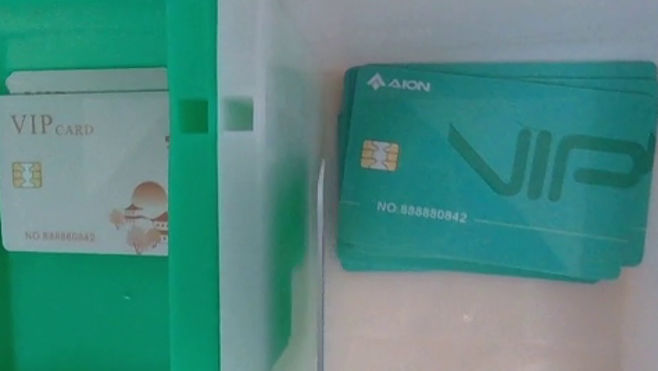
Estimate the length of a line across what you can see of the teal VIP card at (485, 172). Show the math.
True span ≈ 8.9 cm
Opposite edges: (342, 172), (648, 172)
Span in pixels = 648 − 342 = 306 px
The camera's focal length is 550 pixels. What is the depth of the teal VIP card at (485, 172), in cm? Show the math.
Depth = focal length × true span ÷ span in pixels = 550 × 8.9 ÷ 306 = 16.0 cm
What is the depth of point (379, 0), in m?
0.11
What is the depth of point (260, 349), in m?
0.12
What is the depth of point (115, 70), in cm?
18.0
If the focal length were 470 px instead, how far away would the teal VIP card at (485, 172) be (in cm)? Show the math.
Depth = focal length × true span ÷ span in pixels = 470 × 8.9 ÷ 306 = 13.7 cm
